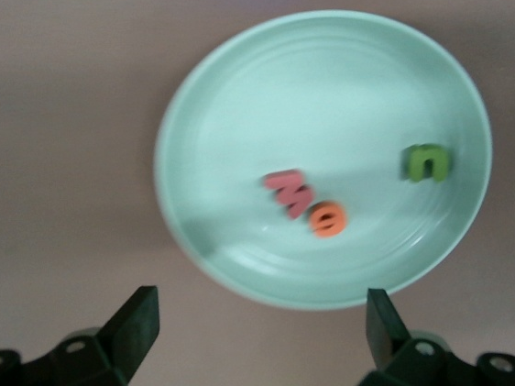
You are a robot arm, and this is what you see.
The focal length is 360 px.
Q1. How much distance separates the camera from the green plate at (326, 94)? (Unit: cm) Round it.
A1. That's 21 cm.

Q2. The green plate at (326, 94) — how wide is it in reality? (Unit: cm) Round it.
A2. Around 20 cm, I'd say.

